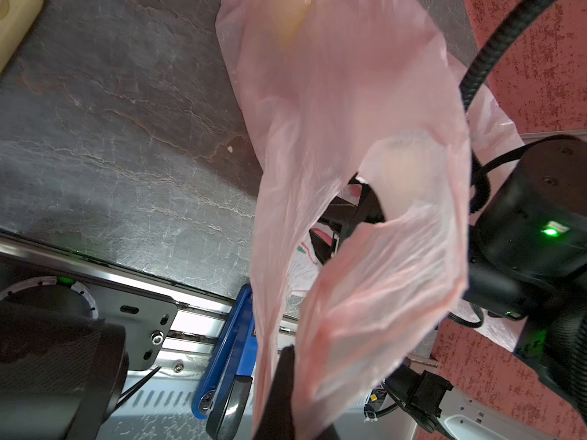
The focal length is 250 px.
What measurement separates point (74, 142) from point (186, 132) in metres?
0.090

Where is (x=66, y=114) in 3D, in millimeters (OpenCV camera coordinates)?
(-185, -80, 202)

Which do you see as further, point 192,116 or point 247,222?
point 247,222

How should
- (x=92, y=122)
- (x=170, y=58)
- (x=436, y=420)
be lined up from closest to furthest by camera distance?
1. (x=92, y=122)
2. (x=170, y=58)
3. (x=436, y=420)

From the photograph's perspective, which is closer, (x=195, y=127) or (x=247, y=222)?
(x=195, y=127)

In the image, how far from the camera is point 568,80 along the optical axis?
0.612m

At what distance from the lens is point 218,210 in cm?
28.8

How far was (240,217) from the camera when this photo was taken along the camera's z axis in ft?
1.001

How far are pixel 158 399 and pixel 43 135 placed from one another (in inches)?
10.61

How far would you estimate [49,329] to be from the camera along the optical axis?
0.116m

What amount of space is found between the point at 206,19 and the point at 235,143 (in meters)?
0.115

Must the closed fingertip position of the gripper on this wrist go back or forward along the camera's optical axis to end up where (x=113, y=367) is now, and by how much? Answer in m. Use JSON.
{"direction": "forward", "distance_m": 0.032}

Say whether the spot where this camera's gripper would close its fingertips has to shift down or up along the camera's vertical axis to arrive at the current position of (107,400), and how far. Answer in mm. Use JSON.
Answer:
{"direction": "down", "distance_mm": 32}

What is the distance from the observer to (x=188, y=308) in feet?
0.906

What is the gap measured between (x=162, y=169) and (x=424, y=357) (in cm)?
79.9

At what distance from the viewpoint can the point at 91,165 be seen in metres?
0.216

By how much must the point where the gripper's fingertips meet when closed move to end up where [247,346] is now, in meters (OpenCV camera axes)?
(-0.054, 0.088, 0.197)

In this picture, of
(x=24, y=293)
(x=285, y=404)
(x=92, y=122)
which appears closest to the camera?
(x=285, y=404)

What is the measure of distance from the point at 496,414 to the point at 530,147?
1.479ft

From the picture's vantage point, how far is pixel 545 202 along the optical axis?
0.138 m

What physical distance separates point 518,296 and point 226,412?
0.956ft

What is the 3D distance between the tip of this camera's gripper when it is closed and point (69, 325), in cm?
11.2

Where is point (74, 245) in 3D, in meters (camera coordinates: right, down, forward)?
(-0.191, 0.021, 0.217)

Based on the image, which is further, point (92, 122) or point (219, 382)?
point (219, 382)

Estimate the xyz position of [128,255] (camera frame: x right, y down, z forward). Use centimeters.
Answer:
(-16.0, 3.2, 24.2)

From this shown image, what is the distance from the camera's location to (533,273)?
0.168 meters

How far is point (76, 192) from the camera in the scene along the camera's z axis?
0.213 metres
